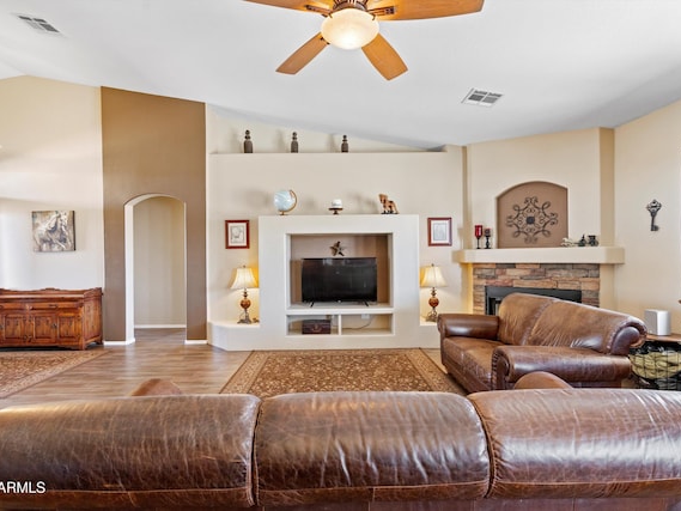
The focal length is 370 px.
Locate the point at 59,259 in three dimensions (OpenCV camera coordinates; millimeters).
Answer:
(-4148, 53, 5467)

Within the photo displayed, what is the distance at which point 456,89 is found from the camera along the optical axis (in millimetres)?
3787

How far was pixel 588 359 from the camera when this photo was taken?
2.37 m

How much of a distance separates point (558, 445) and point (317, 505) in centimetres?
55

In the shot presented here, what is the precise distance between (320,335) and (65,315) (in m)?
3.46

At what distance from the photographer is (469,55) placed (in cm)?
317

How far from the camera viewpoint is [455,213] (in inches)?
213

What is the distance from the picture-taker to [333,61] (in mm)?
3524

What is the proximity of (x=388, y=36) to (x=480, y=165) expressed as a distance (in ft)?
8.96

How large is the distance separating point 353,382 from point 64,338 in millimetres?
4105

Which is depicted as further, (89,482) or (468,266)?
(468,266)

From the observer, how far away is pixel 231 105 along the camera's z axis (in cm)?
514

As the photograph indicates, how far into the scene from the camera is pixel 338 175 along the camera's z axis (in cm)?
541

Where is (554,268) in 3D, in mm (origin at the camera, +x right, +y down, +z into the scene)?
(2729, 168, 4685)

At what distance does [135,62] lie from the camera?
431cm

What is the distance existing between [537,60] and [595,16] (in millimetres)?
612

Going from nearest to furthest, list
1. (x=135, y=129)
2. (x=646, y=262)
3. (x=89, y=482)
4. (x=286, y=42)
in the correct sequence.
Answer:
(x=89, y=482) → (x=286, y=42) → (x=646, y=262) → (x=135, y=129)

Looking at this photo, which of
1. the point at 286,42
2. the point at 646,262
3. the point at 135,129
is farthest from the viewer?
the point at 135,129

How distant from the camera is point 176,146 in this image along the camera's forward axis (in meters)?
5.36

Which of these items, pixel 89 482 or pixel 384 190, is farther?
pixel 384 190

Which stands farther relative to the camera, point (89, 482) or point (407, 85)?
point (407, 85)

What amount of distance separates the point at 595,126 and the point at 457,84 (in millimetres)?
2036

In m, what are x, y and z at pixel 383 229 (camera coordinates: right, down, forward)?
(0.59, -0.36, 5.05)
